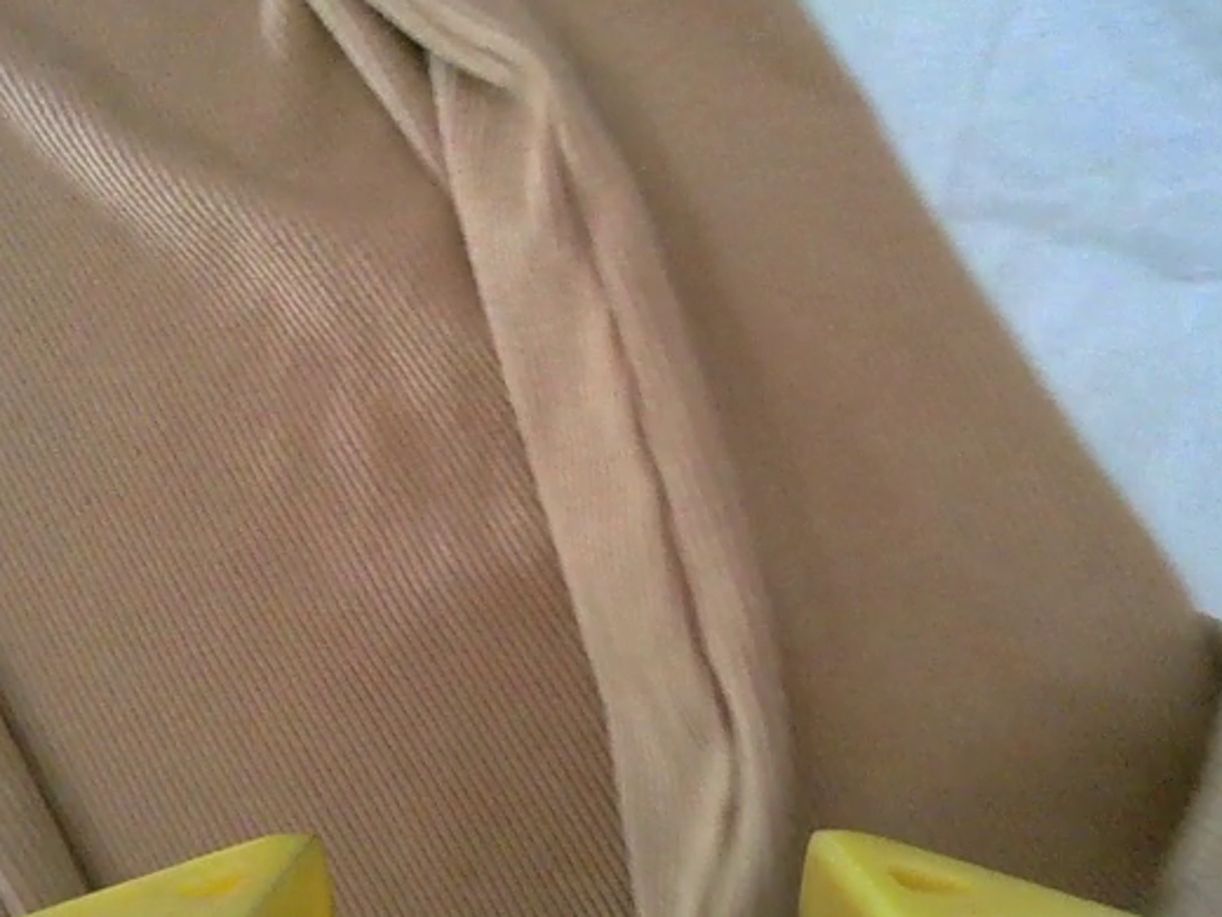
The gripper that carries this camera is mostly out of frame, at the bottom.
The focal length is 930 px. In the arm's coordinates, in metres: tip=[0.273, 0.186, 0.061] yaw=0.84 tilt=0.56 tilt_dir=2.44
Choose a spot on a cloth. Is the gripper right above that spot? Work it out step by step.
Cloth: at (445, 422)
Spot straight below the gripper: (571, 803)
Error right in the picture ~ -0.019 m
Error up in the picture ~ 0.058 m
Picture right, in the arm's axes = (cos(yaw), sin(yaw)) = (cos(0.84), sin(0.84)) = (0.667, 0.745)
Picture up, in the arm's axes = (-sin(yaw), cos(yaw)) = (-0.745, 0.667)
Move = error right * picture right + error up * picture up = -0.019 * (0.667, 0.745) + 0.058 * (-0.745, 0.667) = (-0.056, 0.025) m
Target = tip + move = (0.273, 0.186) + (-0.056, 0.025) = (0.217, 0.211) m
Distance to move = sqrt((-0.056)**2 + 0.025**2) = 0.061 m
Lined up (within 0.02 m)? 0.061 >= 0.02, so no
